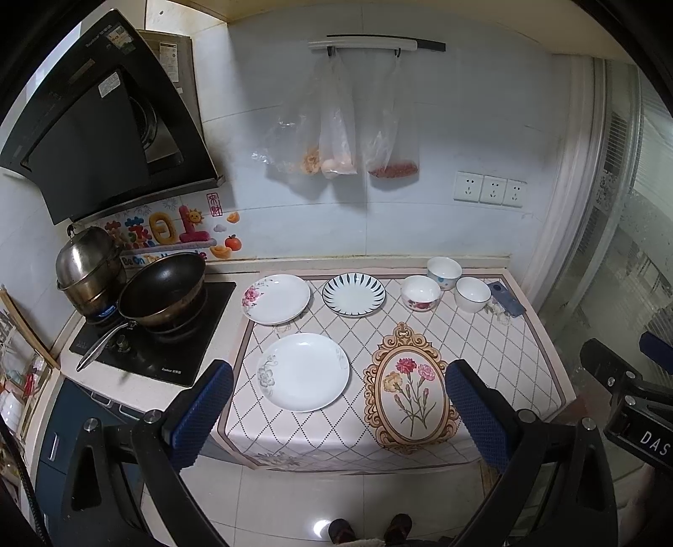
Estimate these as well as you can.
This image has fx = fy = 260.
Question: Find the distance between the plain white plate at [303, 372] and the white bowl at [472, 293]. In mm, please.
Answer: Straight line: 529 mm.

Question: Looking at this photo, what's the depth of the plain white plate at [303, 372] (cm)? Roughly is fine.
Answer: Maybe 58 cm.

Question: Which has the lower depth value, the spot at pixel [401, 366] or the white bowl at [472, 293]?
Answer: The spot at pixel [401, 366].

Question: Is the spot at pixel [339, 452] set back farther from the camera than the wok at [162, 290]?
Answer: no

